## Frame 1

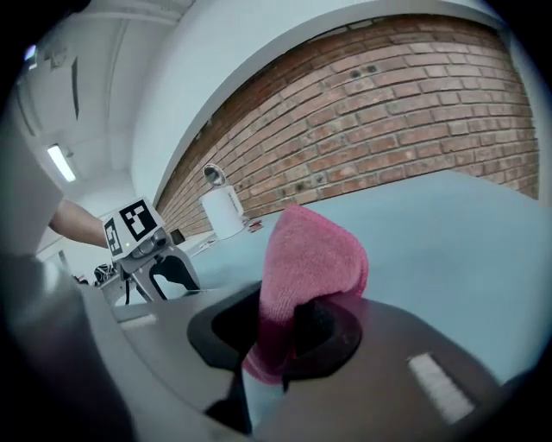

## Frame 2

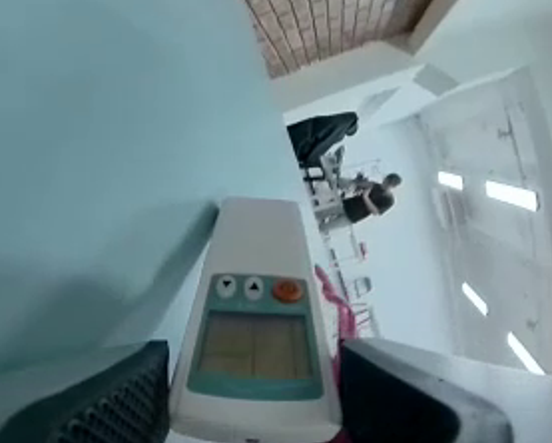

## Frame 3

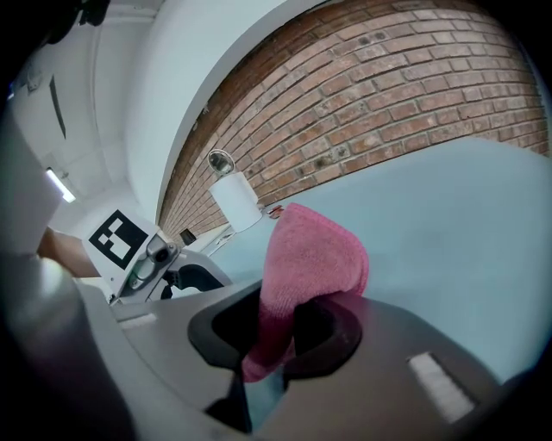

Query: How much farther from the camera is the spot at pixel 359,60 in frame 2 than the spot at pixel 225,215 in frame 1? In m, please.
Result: 0.860 metres
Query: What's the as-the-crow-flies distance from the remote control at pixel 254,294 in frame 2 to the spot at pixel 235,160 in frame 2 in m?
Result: 0.182 metres
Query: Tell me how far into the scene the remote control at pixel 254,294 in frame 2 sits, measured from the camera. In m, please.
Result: 0.124 metres
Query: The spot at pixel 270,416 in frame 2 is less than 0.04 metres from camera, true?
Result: No
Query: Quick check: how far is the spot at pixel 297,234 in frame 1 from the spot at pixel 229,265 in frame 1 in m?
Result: 0.259 metres
